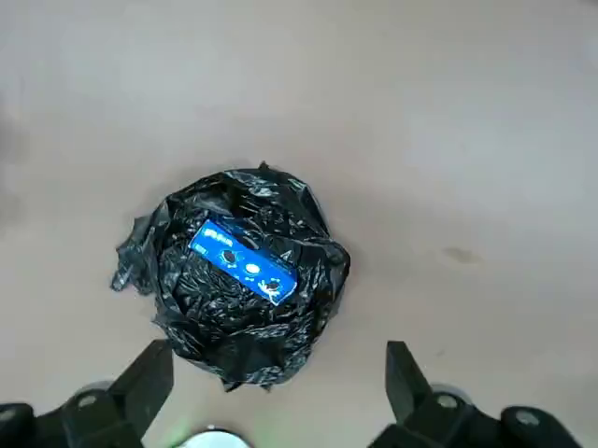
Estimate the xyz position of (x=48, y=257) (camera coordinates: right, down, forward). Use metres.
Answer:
(-0.429, 0.048, 0.610)

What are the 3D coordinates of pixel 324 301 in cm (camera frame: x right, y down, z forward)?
(4.1, 12.5, 62.1)

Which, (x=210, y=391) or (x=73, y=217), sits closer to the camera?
(x=73, y=217)

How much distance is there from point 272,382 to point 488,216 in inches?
18.85

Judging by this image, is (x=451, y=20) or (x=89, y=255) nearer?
(x=451, y=20)

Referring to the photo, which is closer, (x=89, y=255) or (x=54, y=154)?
(x=54, y=154)

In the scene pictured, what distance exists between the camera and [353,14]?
1.807 ft

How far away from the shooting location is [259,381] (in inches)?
23.88

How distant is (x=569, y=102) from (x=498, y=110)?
0.125 m

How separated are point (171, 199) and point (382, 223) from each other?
1.160 feet

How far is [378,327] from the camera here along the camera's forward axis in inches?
27.12

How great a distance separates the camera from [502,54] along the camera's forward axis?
58.0cm

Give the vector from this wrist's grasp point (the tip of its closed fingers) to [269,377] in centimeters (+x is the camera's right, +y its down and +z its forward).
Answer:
(-4.4, 19.8, 44.9)

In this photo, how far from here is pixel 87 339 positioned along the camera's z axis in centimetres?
65.2

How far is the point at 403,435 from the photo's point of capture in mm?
77

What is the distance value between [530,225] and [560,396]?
397mm

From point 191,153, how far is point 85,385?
1.583ft

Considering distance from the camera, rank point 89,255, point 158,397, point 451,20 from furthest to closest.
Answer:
point 89,255 > point 451,20 > point 158,397

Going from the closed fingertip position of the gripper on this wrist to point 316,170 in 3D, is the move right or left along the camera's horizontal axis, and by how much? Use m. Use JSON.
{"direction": "right", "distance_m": 0.034}

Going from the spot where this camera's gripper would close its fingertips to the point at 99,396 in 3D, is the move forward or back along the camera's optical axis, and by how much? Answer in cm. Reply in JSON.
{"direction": "back", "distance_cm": 5.7}

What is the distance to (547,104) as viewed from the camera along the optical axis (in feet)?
1.989

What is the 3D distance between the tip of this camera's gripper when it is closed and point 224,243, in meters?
0.421

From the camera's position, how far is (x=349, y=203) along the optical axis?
0.625 m

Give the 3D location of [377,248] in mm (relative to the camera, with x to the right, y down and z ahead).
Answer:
(138, 35, 650)

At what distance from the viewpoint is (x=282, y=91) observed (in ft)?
1.874

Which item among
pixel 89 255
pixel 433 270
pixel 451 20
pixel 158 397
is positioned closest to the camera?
pixel 158 397

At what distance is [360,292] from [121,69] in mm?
539
